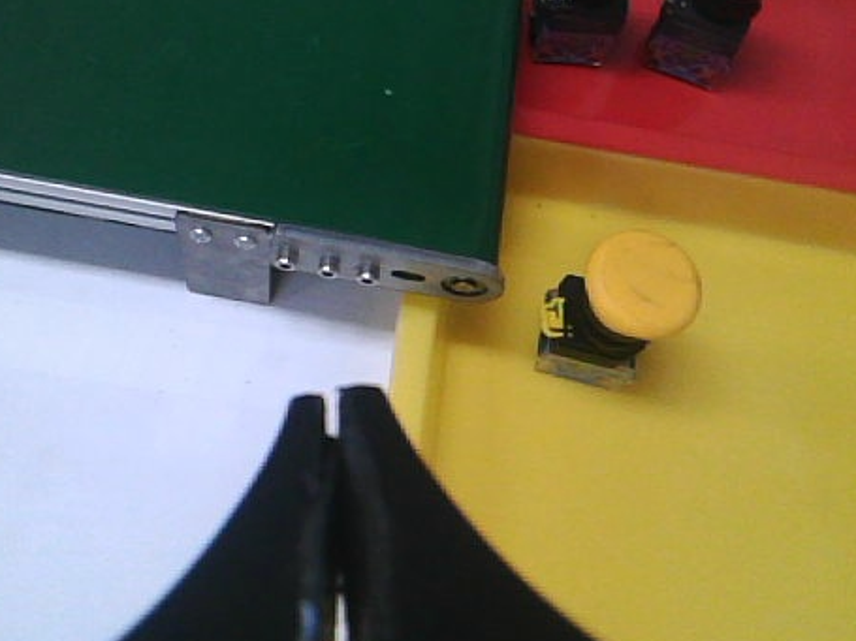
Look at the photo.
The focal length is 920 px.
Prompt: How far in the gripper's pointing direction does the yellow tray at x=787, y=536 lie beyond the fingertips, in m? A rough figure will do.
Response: 0.18 meters

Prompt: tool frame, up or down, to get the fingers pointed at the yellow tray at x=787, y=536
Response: Down

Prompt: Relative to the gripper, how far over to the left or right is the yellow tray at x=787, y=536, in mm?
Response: Right by 163 millimeters

